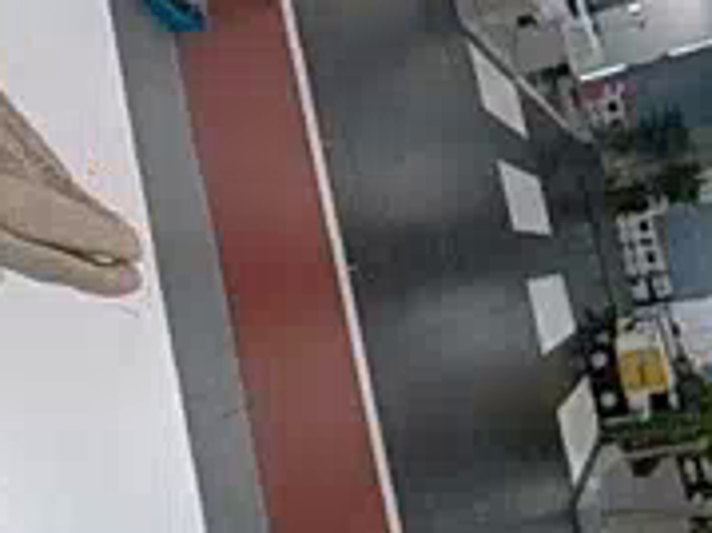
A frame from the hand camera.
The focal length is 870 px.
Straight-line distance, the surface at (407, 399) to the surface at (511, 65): 5.399m.
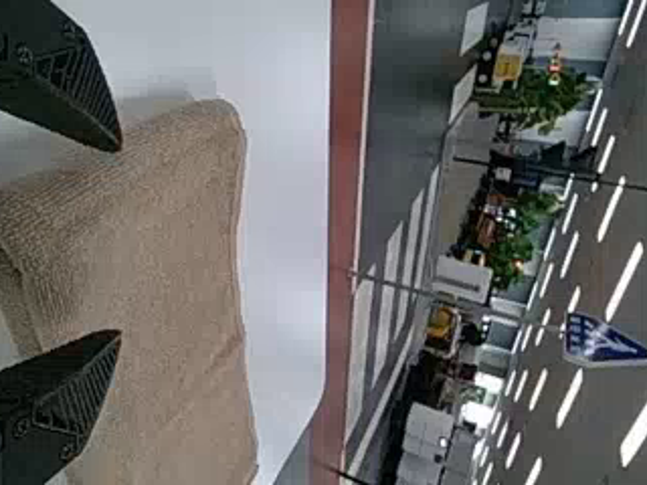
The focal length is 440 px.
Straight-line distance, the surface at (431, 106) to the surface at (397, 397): 5.079m.
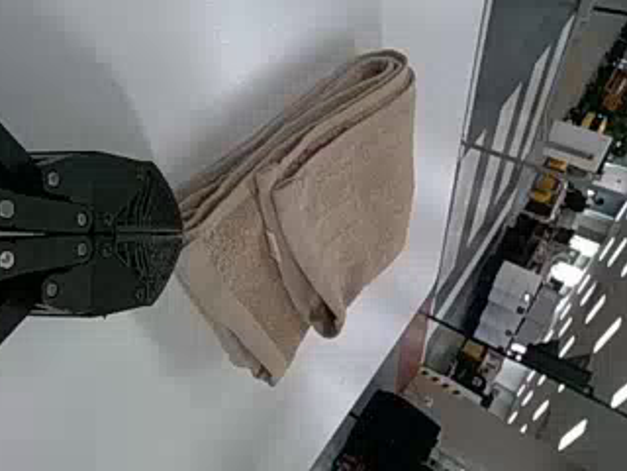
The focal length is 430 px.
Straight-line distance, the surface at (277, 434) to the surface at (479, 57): 3.255m.
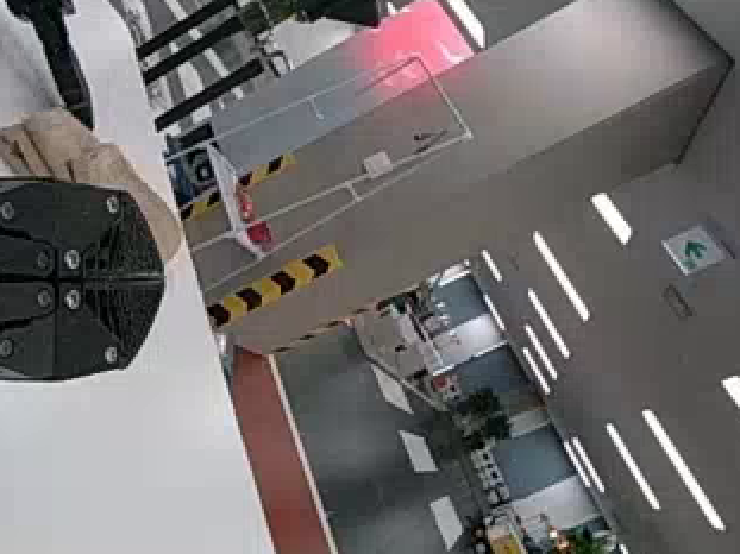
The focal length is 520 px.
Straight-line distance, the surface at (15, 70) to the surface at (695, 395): 5.101m.
